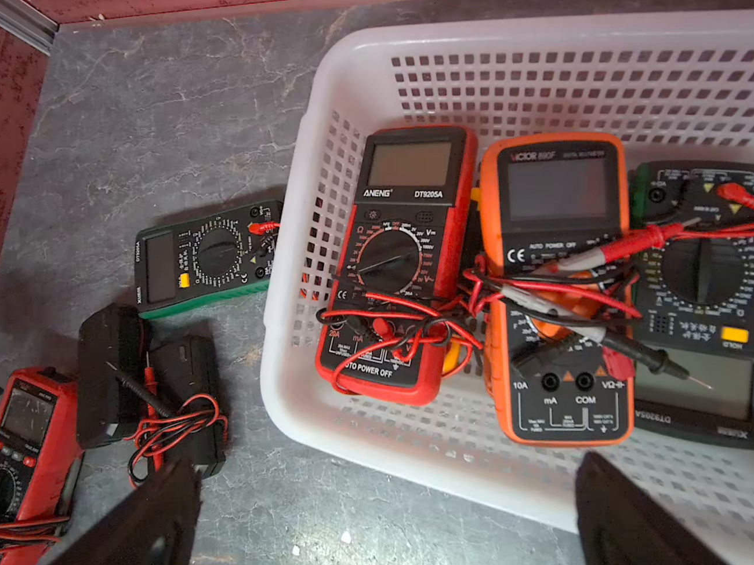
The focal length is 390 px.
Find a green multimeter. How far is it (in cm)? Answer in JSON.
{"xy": [203, 260], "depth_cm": 38.0}
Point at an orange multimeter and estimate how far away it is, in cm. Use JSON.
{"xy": [551, 178], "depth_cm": 23.2}
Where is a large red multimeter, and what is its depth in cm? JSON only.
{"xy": [404, 239], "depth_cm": 27.1}
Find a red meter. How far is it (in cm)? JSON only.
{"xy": [17, 509], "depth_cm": 36.2}
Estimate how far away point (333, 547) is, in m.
0.33
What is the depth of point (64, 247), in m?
0.47
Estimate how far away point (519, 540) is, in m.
0.29
